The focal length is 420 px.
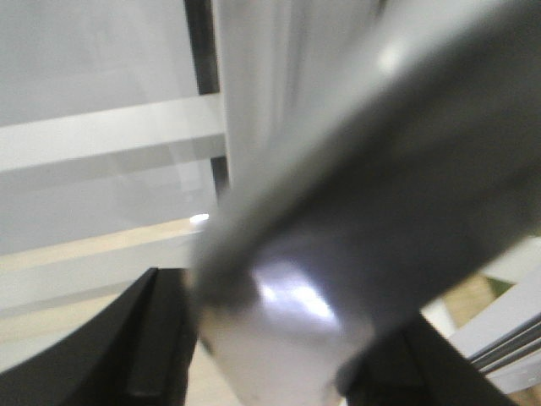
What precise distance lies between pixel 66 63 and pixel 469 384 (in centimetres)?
23.6

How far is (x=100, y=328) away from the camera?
8.0 cm

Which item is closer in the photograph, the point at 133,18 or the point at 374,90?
the point at 374,90

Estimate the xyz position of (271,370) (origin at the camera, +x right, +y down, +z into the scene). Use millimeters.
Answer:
(2, 36, 82)

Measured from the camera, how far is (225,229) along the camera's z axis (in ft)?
0.36

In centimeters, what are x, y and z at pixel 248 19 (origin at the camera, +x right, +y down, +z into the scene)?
(-0.5, -7.2, 18.0)

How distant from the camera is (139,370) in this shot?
77mm

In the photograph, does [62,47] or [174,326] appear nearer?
[174,326]

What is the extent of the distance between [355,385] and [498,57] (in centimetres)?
6.6

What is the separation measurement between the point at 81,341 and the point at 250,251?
38mm

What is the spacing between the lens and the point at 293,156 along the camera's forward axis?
155 mm

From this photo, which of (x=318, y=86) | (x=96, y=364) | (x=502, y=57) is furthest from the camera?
(x=318, y=86)

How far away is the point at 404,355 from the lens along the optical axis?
3.09 inches

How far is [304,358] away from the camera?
76mm

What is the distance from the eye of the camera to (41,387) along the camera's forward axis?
61 mm

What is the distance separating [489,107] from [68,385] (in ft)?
0.23

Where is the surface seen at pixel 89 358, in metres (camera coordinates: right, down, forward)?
(-0.029, 0.029, 0.070)

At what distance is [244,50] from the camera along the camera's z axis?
0.19 m

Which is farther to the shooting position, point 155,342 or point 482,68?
point 155,342

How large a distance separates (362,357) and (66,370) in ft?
0.17

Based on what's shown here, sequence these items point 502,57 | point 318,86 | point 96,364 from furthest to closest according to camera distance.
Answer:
1. point 318,86
2. point 96,364
3. point 502,57

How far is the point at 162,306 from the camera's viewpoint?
0.306 ft
